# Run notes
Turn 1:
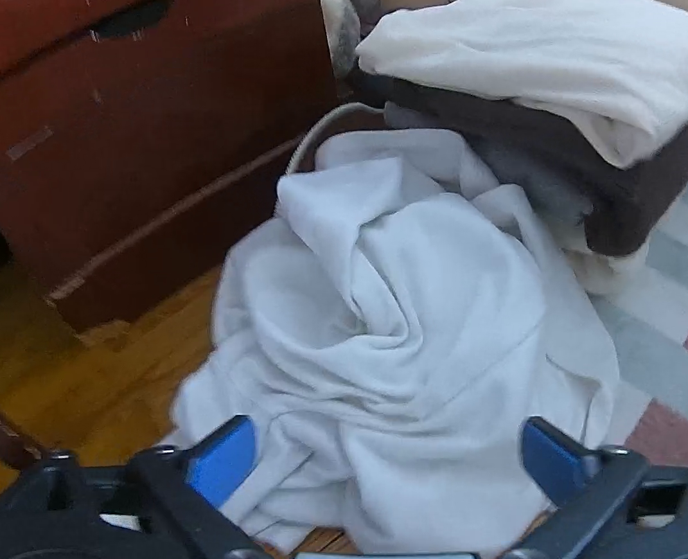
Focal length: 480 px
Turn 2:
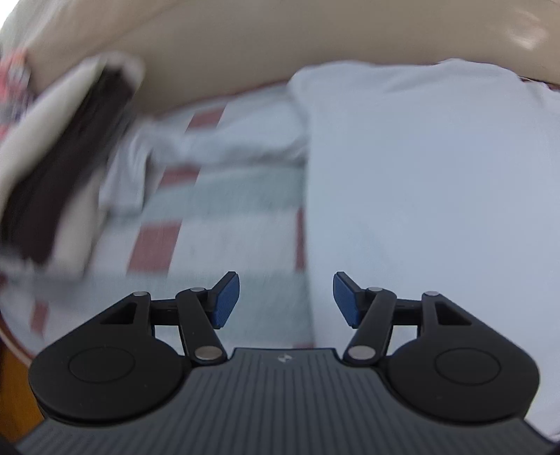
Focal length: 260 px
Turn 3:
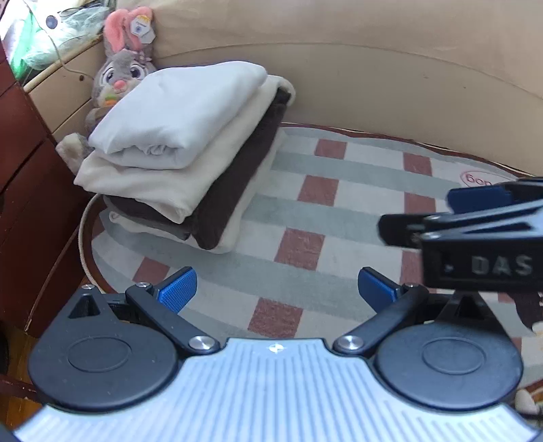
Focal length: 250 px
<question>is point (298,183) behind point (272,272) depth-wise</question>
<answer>yes</answer>
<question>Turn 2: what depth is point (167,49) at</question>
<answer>0.371 meters</answer>
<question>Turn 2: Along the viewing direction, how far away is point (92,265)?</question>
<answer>0.300 meters</answer>
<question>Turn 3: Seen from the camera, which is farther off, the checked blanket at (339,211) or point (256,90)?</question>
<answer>the checked blanket at (339,211)</answer>
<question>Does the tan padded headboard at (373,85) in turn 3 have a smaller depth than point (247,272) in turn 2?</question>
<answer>no</answer>
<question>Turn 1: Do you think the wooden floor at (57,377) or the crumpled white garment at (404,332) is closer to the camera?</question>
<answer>the crumpled white garment</answer>
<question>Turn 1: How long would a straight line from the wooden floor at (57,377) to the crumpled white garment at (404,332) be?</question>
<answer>0.361 meters</answer>
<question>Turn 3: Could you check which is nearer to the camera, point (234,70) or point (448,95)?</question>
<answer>point (234,70)</answer>
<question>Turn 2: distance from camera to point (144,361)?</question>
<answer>0.054 meters</answer>
